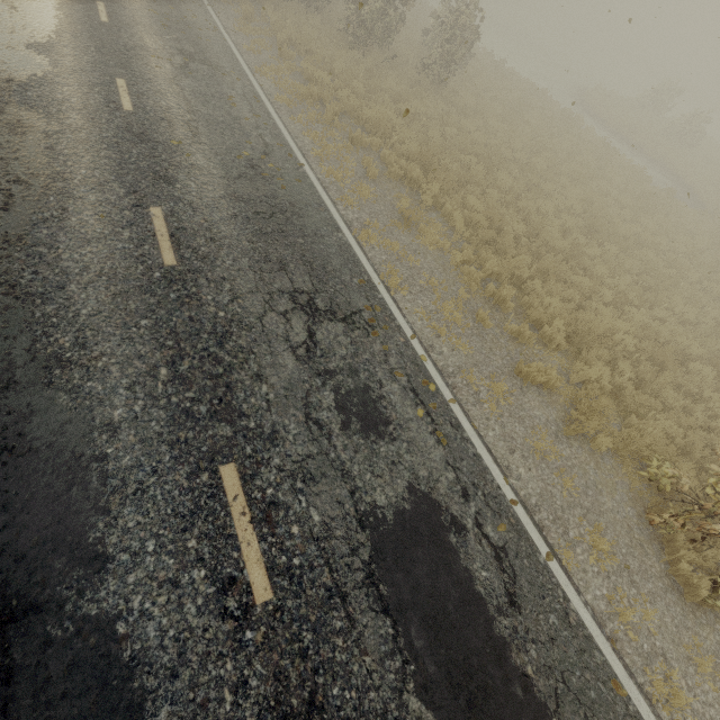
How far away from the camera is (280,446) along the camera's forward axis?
183 inches

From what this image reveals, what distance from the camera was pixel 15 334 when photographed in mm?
4496

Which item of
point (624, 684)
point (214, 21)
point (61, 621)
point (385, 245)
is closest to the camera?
point (61, 621)

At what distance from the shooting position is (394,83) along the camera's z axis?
48.1 feet

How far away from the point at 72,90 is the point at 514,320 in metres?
10.9

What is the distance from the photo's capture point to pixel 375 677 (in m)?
3.57

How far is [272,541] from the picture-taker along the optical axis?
399 centimetres

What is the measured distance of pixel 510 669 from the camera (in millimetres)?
3992

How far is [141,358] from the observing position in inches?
188

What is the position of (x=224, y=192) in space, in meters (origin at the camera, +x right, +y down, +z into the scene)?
(-2.75, -3.39, 7.30)

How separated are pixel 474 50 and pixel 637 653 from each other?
31.0 metres

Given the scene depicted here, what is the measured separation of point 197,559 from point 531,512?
460 centimetres

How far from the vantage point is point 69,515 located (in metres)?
3.61

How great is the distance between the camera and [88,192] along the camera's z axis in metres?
6.20

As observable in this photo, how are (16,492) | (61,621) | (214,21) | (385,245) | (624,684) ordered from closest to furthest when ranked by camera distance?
(61,621) < (16,492) < (624,684) < (385,245) < (214,21)

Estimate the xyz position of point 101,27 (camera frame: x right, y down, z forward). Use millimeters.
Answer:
(-7071, -9105, 9859)

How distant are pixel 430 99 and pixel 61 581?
18385mm

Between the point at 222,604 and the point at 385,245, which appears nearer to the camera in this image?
the point at 222,604

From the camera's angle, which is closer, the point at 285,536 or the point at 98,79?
the point at 285,536

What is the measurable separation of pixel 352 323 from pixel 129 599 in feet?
15.1

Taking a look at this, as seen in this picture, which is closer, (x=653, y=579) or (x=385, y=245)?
(x=653, y=579)

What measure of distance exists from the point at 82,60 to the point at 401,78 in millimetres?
11797
